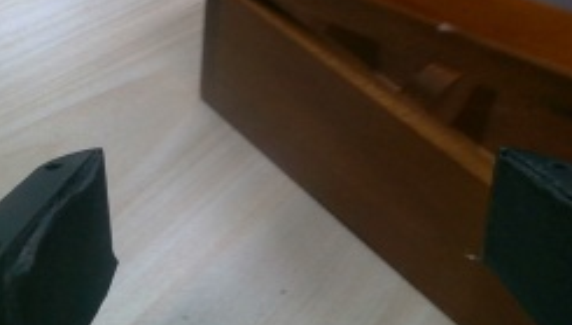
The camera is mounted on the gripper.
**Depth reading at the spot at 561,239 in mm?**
77 mm.

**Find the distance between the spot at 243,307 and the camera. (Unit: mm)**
141 mm.

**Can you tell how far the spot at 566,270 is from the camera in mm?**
76 mm.

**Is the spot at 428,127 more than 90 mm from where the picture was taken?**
Yes.

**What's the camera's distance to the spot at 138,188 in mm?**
156 mm.

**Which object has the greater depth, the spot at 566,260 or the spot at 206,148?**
The spot at 206,148.

